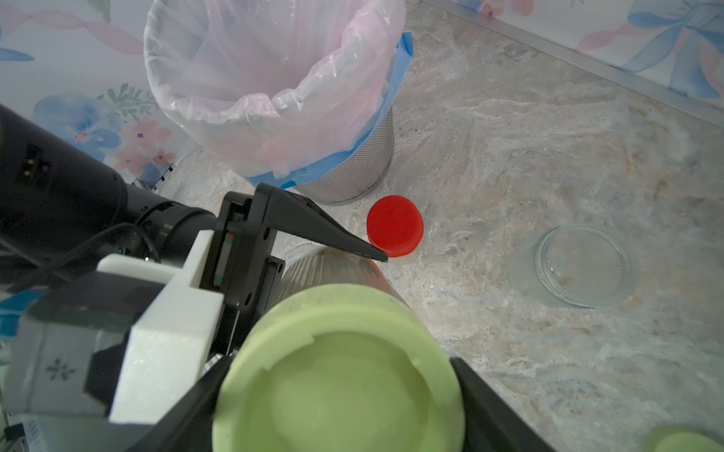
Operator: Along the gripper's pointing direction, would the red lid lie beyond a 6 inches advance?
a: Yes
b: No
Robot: a
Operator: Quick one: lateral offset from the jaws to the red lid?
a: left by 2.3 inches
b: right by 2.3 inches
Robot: b
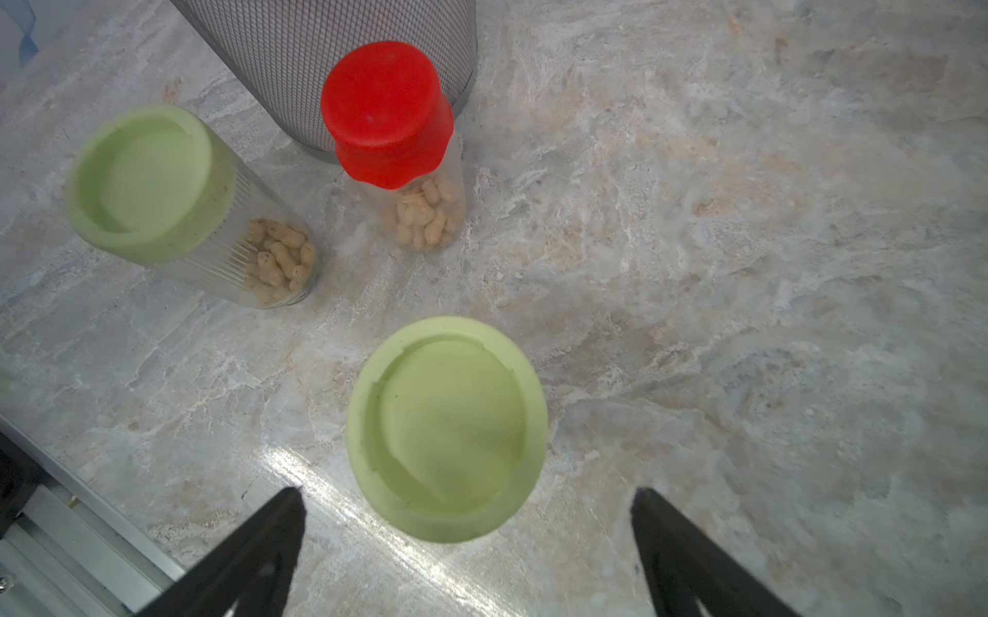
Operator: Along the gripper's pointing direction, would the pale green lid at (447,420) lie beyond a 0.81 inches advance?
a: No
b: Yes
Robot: b
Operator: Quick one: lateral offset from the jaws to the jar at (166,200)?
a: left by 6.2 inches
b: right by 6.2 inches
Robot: a
